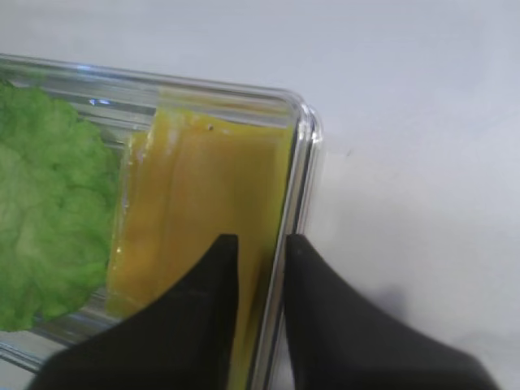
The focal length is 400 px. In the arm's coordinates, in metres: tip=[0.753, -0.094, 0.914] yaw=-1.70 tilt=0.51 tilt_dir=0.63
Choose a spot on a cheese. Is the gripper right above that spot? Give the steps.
Cheese: at (203, 186)
Where the gripper would land: (314, 251)
Gap right in the image ≈ -0.035 m
Gap up in the image ≈ 0.032 m
Image right, in the arm's axes = (cos(yaw), sin(yaw)) = (cos(-1.70), sin(-1.70)) = (-0.129, -0.992)
Image up, in the arm's axes = (-sin(yaw), cos(yaw)) = (0.992, -0.129)
Move = gap right · image right + gap up · image up = -0.035 · (-0.129, -0.992) + 0.032 · (0.992, -0.129) = (0.036, 0.031) m
Goal = tip + move = (0.753, -0.094) + (0.036, 0.031) = (0.789, -0.063) m
Length of the move = √(0.036² + 0.031²) = 0.048 m
Lined up (within 0.02 m)? 0.048 ≥ 0.02, so no
